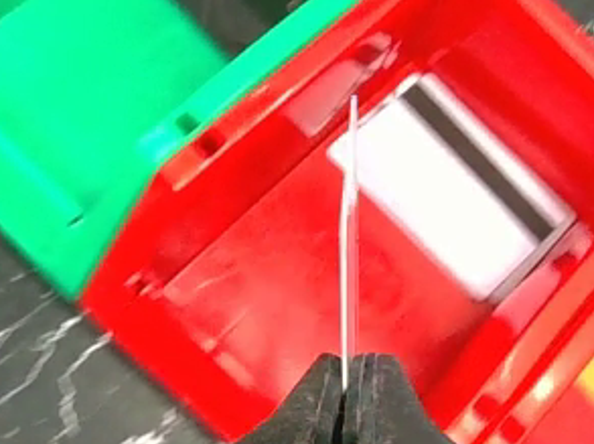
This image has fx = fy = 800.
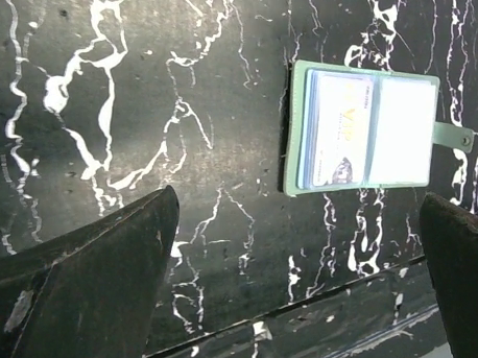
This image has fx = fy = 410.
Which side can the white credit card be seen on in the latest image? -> Right.
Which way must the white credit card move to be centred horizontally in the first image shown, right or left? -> Left.
